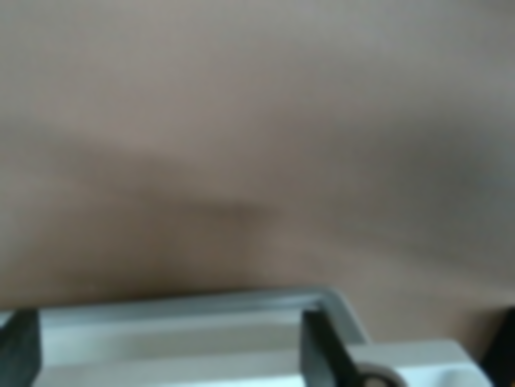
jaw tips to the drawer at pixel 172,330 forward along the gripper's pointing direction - 0.13 meters
